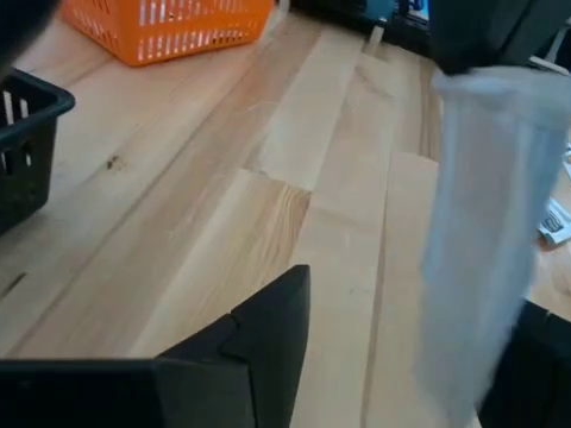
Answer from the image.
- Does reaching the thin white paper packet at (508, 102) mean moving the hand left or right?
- Right.
